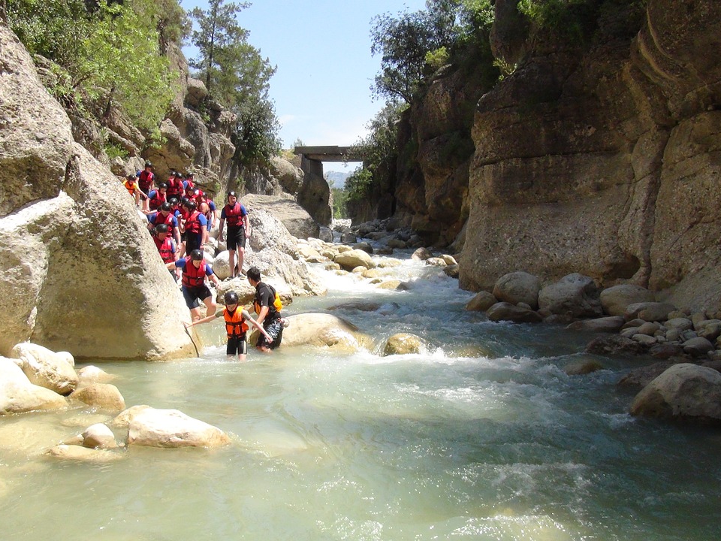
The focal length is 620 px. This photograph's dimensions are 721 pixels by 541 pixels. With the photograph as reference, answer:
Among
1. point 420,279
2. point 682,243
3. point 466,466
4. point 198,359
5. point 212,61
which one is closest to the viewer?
point 466,466

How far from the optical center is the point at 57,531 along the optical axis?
3101mm

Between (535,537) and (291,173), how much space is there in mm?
37320

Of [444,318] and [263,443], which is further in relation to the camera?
[444,318]

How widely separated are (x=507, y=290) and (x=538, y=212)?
101 inches

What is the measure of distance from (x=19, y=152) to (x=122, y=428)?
3.14 m

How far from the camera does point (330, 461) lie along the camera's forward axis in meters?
4.38

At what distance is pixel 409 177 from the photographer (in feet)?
108

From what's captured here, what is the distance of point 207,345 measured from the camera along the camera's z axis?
8521mm

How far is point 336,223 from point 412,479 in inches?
2172

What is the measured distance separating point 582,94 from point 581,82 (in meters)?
0.26

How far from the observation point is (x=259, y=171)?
37579mm

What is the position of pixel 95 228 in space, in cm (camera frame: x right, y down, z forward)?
(-282, -45, 644)

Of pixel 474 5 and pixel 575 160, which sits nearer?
pixel 575 160

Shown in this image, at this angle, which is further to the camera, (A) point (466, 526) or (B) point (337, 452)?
(B) point (337, 452)

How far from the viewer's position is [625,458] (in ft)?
15.7

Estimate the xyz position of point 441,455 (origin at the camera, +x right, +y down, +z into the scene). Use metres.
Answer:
(0.60, 1.38, 4.65)

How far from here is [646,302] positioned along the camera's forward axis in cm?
1042

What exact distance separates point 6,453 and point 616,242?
1131 cm

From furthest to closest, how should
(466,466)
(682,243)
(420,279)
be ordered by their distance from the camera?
(420,279) > (682,243) > (466,466)

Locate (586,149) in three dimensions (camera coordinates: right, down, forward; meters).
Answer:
(4.83, -2.60, 13.49)

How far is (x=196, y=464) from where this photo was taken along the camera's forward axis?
4.02 meters

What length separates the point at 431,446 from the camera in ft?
15.8
